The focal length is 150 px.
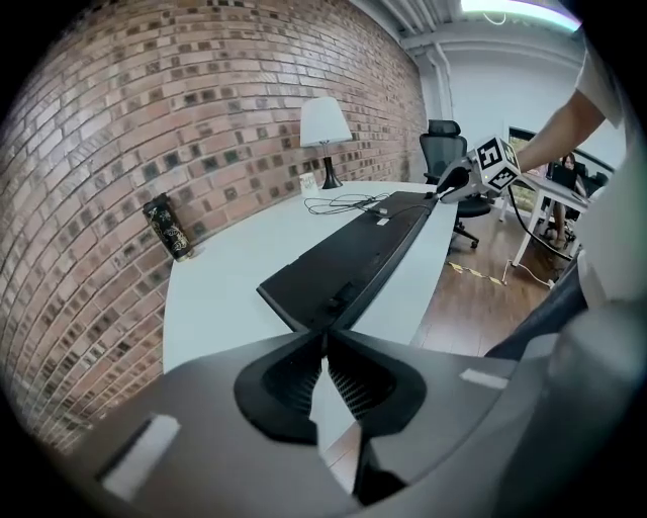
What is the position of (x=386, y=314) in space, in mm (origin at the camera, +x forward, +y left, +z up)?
(140, -64, -57)

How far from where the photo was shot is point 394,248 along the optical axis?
0.613 ft

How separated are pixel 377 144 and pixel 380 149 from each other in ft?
0.21

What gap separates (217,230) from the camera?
481 mm

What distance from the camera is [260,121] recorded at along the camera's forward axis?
444mm

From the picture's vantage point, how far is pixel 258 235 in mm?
375

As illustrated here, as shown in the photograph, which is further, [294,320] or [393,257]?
[393,257]

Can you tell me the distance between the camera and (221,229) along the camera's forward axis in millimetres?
491

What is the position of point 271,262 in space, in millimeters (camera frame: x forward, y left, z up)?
(258, 89, -10)

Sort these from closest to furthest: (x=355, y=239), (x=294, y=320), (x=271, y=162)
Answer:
(x=294, y=320)
(x=355, y=239)
(x=271, y=162)

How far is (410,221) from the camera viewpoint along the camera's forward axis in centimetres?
23.5

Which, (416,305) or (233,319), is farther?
(233,319)

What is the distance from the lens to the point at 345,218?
1.132ft

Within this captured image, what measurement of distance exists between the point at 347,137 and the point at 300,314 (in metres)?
0.64

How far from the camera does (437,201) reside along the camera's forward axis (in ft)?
1.07

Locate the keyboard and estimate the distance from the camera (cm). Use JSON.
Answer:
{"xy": [363, 253], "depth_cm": 19.1}

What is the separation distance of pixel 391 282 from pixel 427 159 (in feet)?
5.50

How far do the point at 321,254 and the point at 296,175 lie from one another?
0.57m
